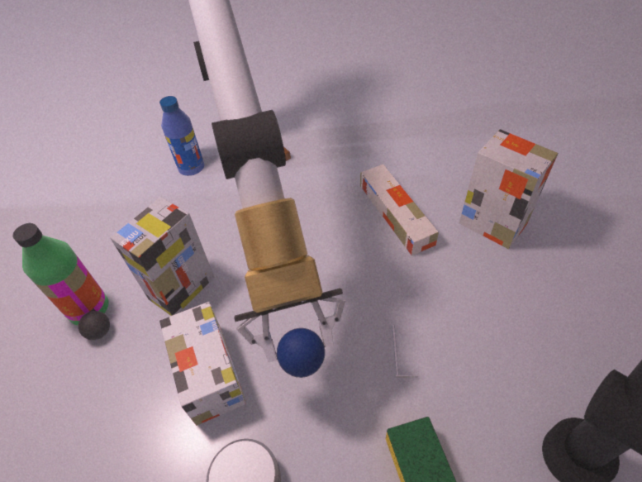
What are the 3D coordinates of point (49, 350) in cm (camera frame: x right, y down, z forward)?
(-40.3, 16.2, 71.4)

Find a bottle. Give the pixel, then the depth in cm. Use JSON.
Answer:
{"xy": [181, 137], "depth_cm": 86.3}

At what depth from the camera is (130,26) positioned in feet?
4.322

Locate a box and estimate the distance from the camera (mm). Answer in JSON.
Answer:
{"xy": [506, 187], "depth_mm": 708}

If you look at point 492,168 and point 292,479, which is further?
point 492,168

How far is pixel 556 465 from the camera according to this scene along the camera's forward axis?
557 millimetres

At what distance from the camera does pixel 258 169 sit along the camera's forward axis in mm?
528

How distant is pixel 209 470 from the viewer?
567mm

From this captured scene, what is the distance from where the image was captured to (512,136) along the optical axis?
2.357 ft

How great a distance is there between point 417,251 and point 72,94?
2.916 ft

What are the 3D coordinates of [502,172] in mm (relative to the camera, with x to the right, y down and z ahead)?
(262, -99, 694)

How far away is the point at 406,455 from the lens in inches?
22.21

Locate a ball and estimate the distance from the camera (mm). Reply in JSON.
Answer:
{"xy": [93, 325], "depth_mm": 693}

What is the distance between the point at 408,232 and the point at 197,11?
43.6cm

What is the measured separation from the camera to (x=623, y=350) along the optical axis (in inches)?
26.34

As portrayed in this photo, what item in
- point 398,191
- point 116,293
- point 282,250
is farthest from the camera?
point 398,191

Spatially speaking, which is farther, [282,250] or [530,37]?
[530,37]

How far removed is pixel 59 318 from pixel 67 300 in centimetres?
8.6

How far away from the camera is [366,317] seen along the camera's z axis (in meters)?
0.722

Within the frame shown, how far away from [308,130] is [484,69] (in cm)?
44.5
